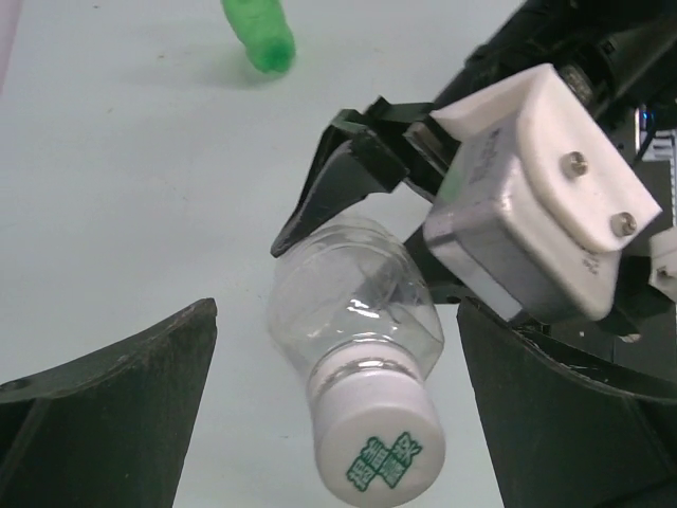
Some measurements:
What's the z-distance of point column 197, row 160 from the camera? Measure in cm.
Answer:
Approx. 51.5 centimetres.
What's the z-distance of point column 392, row 84 from the camera? Measure in cm.
Answer:
Approx. 49.6 centimetres.
What's the z-distance of point column 174, row 382 from the camera? Measure in cm.
Answer:
Approx. 11.0 centimetres.
What's the z-distance of point column 623, row 340 from the camera? Measure in cm.
Answer:
Approx. 41.1 centimetres.
What's the z-distance of point column 181, row 438 from the camera? Measure in cm.
Answer:
Approx. 11.5 centimetres.
What's the z-distance of point column 610, row 211 from the camera? Measure in cm.
Answer:
Approx. 9.3 centimetres.
Using depth, how far is point column 610, row 211 from point column 392, row 84? Measure in cm.
Answer:
Approx. 44.9 centimetres.
I want to know how far point column 563, row 28 is from the camera. Measure in cm.
Answer:
Approx. 14.8 centimetres.
